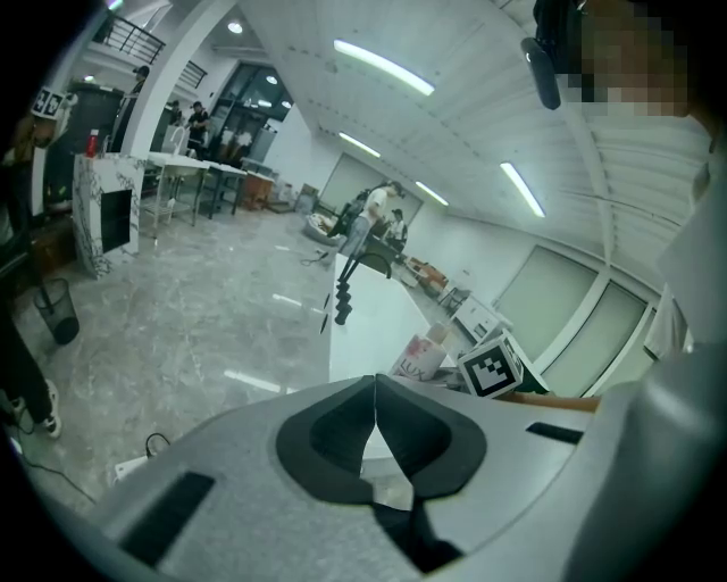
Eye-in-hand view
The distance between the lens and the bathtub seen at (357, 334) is 28.0 inches.
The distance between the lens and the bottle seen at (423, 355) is 10.4 inches.
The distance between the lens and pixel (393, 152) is 151.3 inches.
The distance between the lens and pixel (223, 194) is 91.0 inches.
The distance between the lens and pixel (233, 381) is 28.6 inches.
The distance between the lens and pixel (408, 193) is 194.7 inches.
